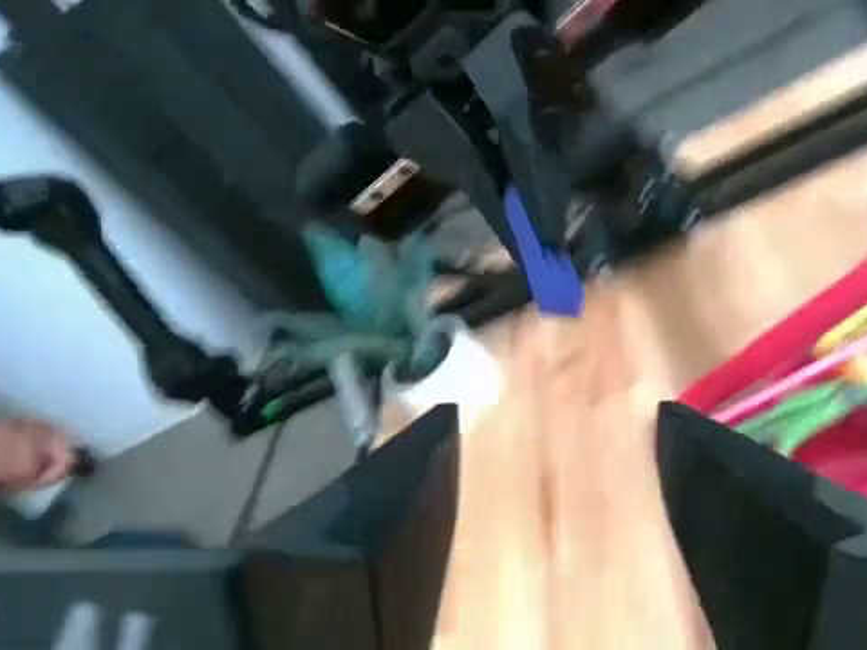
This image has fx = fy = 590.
<question>What lateral offset do the fingertips have to make up to be aligned with the thin pink pencil?</question>
<answer>0.148 meters right.</answer>
<question>Give the depth of the thin pink pencil relative to the camera.</question>
<answer>0.406 meters.</answer>
